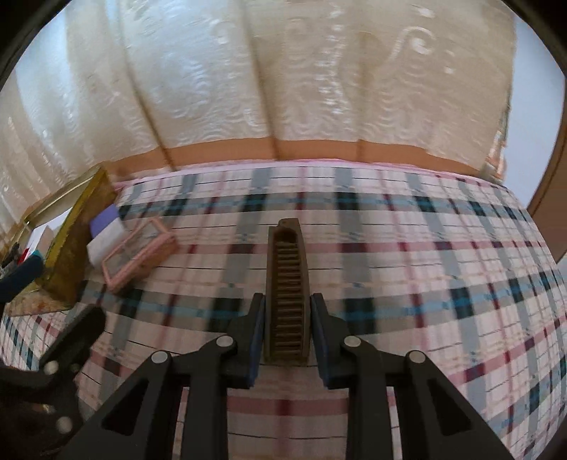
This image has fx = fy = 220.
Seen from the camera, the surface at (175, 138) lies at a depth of 0.23 meters.
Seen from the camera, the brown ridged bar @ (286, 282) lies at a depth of 0.13 meters.
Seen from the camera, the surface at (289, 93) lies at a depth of 0.18 meters.
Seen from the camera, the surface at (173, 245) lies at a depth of 0.16 meters.
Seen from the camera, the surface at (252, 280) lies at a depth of 0.15 meters.
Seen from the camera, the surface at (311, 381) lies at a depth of 0.10 meters.
